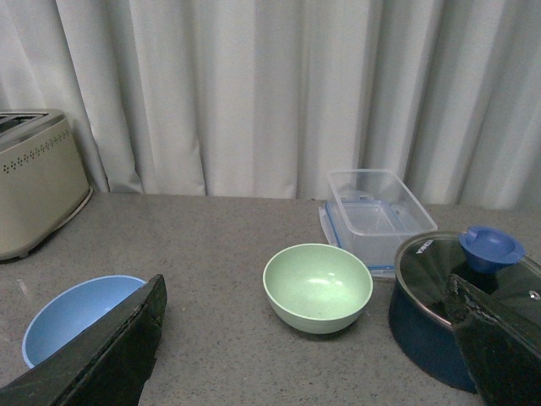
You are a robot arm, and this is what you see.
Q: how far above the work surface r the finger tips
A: approximately 27.0 centimeters
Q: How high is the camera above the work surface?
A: approximately 33.9 centimeters
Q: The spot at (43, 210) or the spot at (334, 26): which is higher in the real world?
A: the spot at (334, 26)
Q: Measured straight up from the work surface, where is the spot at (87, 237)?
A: approximately 0.0 centimeters
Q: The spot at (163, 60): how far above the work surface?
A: approximately 27.8 centimeters
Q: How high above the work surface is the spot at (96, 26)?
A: approximately 33.1 centimeters
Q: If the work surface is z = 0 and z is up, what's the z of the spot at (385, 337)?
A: approximately 0.0 centimeters
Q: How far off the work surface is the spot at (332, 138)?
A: approximately 13.5 centimeters
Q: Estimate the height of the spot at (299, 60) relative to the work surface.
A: approximately 27.3 centimeters
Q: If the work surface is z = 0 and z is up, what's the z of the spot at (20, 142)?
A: approximately 17.6 centimeters
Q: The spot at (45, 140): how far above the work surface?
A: approximately 16.2 centimeters
